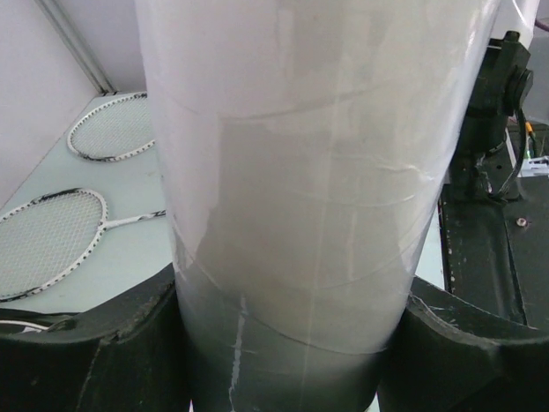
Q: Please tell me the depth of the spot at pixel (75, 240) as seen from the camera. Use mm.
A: 560
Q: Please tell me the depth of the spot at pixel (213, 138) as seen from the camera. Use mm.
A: 59
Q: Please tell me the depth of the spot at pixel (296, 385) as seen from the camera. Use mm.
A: 81
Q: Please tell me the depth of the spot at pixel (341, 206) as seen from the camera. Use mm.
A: 61
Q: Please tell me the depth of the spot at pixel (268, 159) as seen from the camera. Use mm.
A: 58
